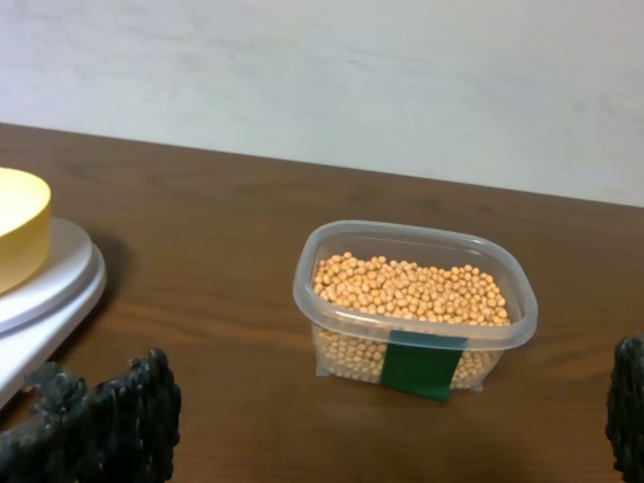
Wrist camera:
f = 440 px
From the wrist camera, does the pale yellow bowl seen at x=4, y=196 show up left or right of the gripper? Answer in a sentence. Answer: Aligning the TCP with the pale yellow bowl seen at x=4, y=196 requires a shift to the left.
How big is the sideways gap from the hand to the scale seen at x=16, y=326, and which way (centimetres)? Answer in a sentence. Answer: The left/right displacement of the scale seen at x=16, y=326 relative to the tool tip is 23cm left.
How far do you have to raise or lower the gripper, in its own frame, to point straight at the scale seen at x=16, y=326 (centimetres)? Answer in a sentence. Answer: The TCP, moving up or down in the gripper's own frame to center on the scale seen at x=16, y=326, needs to go 9cm down.
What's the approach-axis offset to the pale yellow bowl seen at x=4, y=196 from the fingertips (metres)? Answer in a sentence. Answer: Along the tool axis, the pale yellow bowl seen at x=4, y=196 sits beyond the tool tip by 0.22m.
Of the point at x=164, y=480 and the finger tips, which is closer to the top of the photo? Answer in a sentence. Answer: The finger tips are nearer the top of the photo than the point at x=164, y=480.
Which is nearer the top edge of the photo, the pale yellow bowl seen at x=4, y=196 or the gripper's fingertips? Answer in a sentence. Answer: The pale yellow bowl seen at x=4, y=196 is closer to the top edge than the gripper's fingertips.
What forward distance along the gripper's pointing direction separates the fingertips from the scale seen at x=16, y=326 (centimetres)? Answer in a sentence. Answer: The forward distance from the fingertips along the gripper's axis to the scale seen at x=16, y=326 is 14cm.
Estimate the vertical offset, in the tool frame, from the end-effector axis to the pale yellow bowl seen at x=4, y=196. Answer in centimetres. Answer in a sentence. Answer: In the gripper frame, the vertical correction needed to align with the pale yellow bowl seen at x=4, y=196 is 3cm down.
